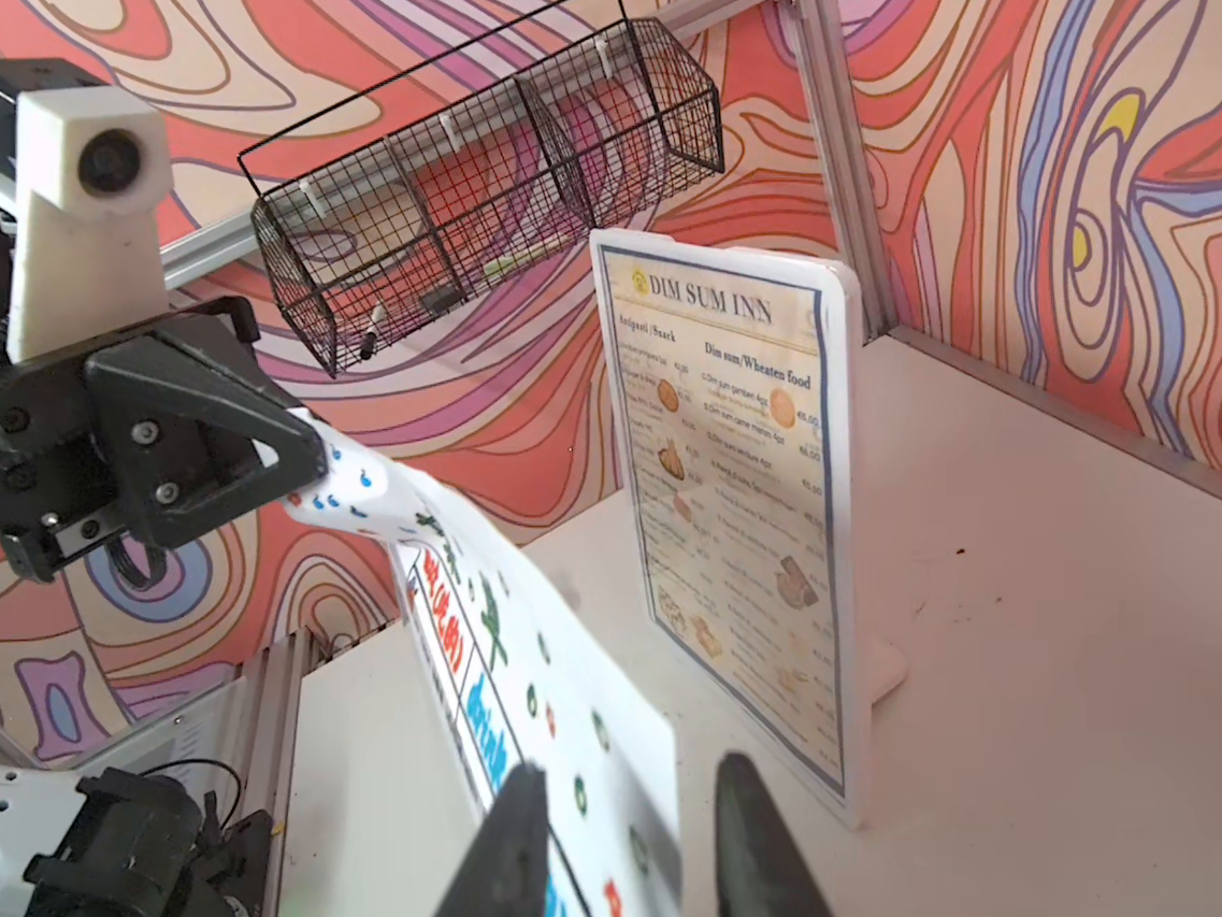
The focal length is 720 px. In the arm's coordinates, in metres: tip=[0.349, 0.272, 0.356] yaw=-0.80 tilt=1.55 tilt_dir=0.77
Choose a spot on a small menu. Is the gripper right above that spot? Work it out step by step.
Small menu: at (731, 328)
Spot straight below the gripper: (679, 882)
Gap right in the image ≈ 0.026 m
Gap up in the image ≈ 0.297 m
Image right, in the arm's axes = (cos(yaw), sin(yaw)) = (cos(-0.80), sin(-0.80)) = (0.697, -0.717)
Image up, in the arm's axes = (-sin(yaw), cos(yaw)) = (0.717, 0.697)
Move = gap right × image right + gap up × image up = 0.026 × (0.697, -0.717) + 0.297 × (0.717, 0.697) = (0.231, 0.188) m
New position = tip + move = (0.349, 0.272) + (0.231, 0.188) = (0.580, 0.460) m
Distance to move = √(0.231² + 0.188²) = 0.298 m
Lined up (within 0.02 m)? 0.298 ≥ 0.02, so no
